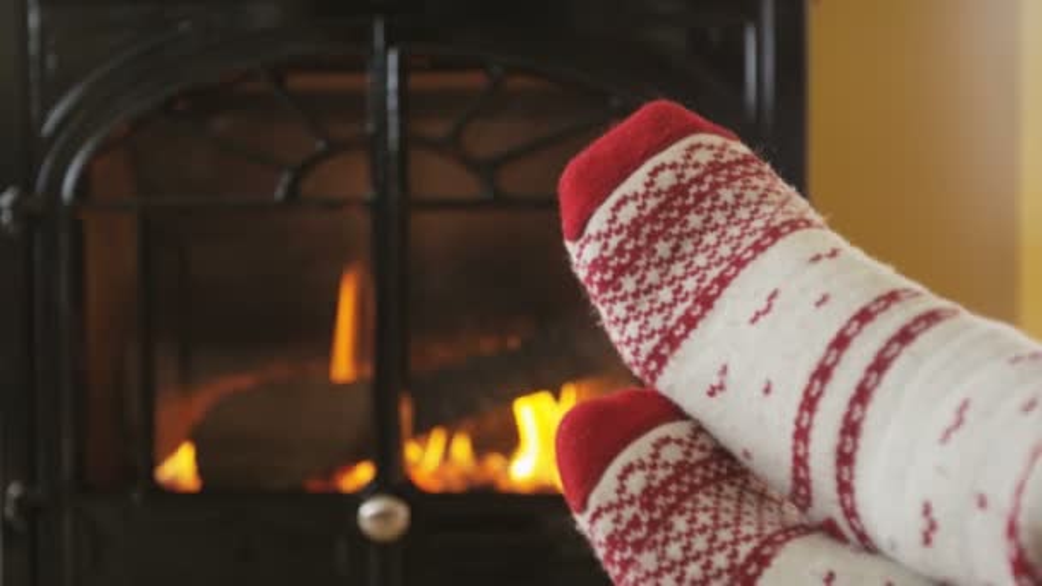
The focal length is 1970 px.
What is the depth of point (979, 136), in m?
1.50
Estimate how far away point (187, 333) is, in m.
1.39
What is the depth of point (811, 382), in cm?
95.0
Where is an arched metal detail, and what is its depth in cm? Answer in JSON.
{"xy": [273, 64], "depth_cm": 134.2}
